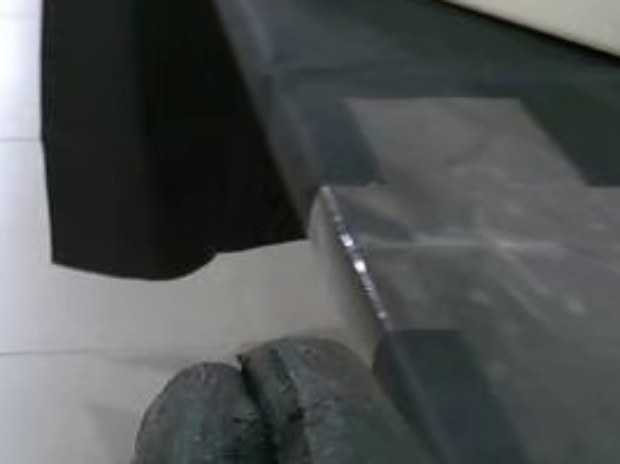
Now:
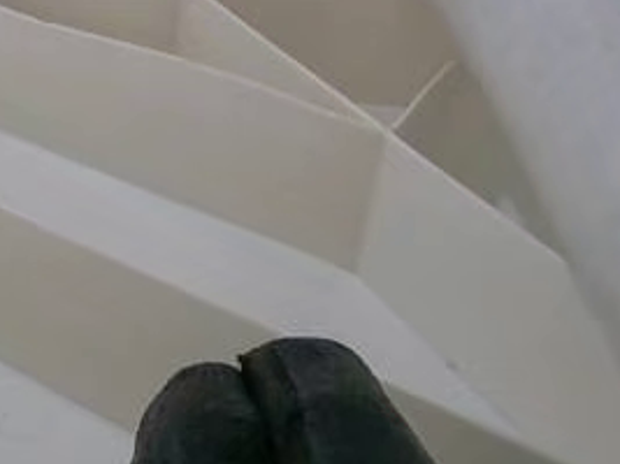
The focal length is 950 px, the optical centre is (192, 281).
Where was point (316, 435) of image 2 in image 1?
on the gripper
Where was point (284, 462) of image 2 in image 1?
on the gripper
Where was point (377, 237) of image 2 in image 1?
out of view
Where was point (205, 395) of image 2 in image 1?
on the gripper
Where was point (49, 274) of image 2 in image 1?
out of view
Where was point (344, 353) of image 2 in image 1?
on the gripper
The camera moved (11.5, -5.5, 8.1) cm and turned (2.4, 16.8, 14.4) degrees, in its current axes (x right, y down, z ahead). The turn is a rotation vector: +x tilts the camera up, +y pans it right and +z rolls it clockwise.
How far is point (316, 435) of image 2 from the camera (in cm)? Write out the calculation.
In image 1: it moves with the camera, so can't triangulate
Depth ≈ 7.3 cm
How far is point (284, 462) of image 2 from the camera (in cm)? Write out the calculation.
In image 1: it moves with the camera, so can't triangulate
Depth ≈ 7.3 cm
